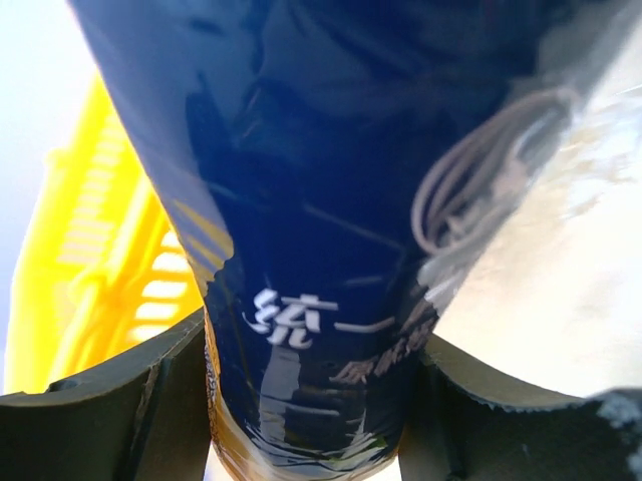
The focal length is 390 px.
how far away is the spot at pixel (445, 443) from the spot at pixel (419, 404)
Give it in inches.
About 0.8 in, straight-line.
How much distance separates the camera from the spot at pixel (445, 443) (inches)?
2.7 in from the camera.
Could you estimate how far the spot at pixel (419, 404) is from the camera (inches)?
Approximately 3.5 in.
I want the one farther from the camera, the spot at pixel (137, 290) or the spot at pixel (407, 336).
The spot at pixel (137, 290) is deeper.
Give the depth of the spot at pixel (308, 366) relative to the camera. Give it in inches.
Maybe 2.8 in.
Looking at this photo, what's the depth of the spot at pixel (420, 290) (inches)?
It's about 2.6 in away.
